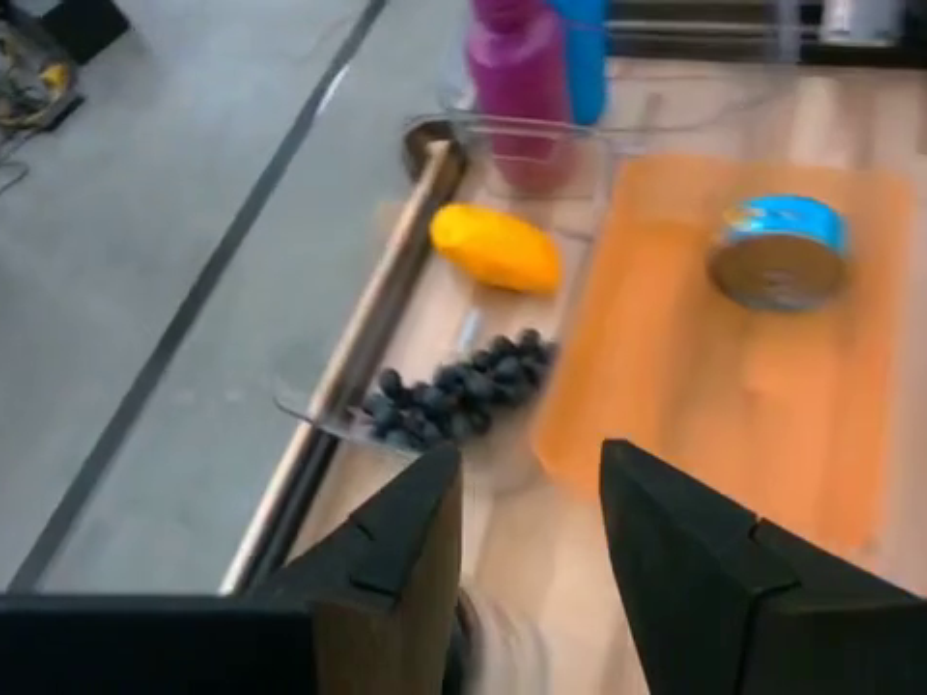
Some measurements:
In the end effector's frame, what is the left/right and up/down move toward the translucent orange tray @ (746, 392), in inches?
right by 6.8 inches, down by 4.6 inches
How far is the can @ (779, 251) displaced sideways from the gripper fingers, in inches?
right by 7.2 inches
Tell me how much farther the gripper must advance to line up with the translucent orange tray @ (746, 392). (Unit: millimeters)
299 millimeters
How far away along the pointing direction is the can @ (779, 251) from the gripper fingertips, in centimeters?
30.3 centimeters
